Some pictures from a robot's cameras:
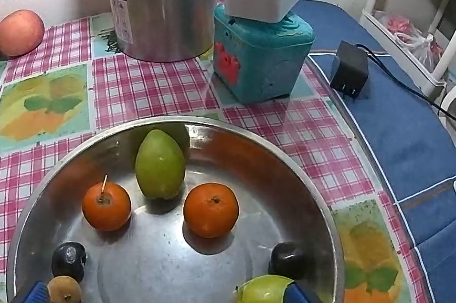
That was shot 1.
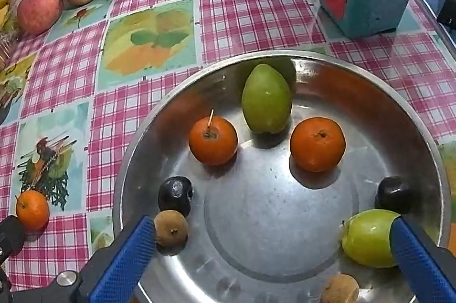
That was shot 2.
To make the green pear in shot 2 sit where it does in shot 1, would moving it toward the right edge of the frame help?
no

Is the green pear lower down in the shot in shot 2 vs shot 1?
no

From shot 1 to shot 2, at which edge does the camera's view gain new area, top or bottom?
bottom

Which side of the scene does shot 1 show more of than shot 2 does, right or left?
right

